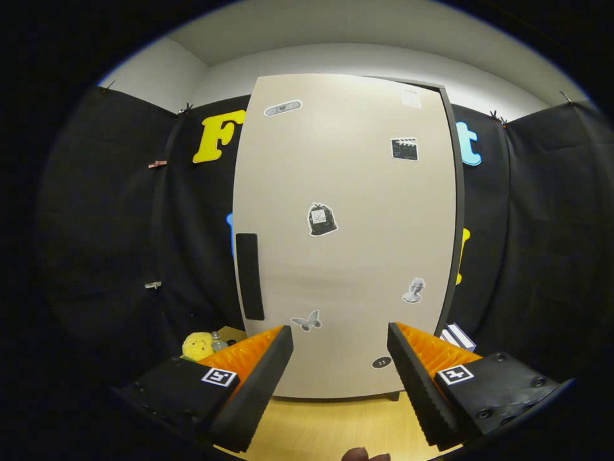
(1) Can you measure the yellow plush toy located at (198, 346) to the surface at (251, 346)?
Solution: 0.606 m.
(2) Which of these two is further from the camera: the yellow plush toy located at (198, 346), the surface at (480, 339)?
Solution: The surface at (480, 339).
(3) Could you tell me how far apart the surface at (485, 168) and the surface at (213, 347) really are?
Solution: 1.281 m.
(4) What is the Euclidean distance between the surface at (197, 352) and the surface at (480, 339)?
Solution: 1.201 m.
